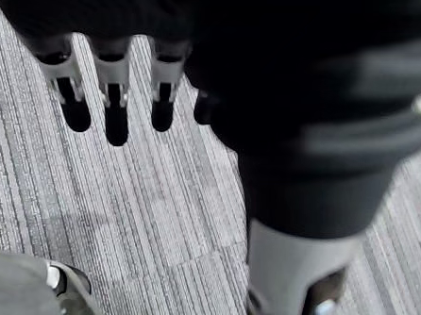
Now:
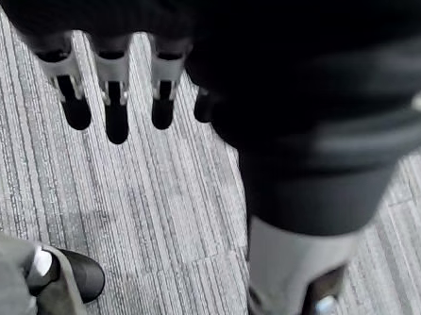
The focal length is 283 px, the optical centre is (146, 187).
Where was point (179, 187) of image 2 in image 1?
[162, 191]
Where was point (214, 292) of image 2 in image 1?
[200, 293]
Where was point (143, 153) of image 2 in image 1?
[125, 160]
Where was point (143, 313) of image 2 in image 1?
out of view
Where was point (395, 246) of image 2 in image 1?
[372, 237]
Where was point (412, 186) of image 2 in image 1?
hidden
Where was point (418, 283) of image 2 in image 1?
[395, 272]
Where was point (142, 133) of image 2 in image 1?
hidden
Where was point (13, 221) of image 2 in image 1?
out of view
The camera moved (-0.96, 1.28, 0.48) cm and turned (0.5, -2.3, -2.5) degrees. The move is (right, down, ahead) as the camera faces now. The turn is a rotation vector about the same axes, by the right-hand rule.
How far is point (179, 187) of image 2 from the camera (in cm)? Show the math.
Match in image 1: (162, 191)
Lens distortion: small
Corrected for the turn = (162, 191) rotated by (-0.5, 2.3, 2.5) degrees = (173, 194)
Parallax in y = 194 - 187 = 7 px, too small to triangulate
Depth ≈ 44.8 cm
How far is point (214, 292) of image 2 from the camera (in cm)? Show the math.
Match in image 1: (200, 293)
Lens distortion: small
Corrected for the turn = (200, 293) rotated by (-0.5, 2.3, 2.5) degrees = (207, 299)
Parallax in x = 207 - 214 = -7 px, too small to triangulate
Depth ≈ 42.5 cm
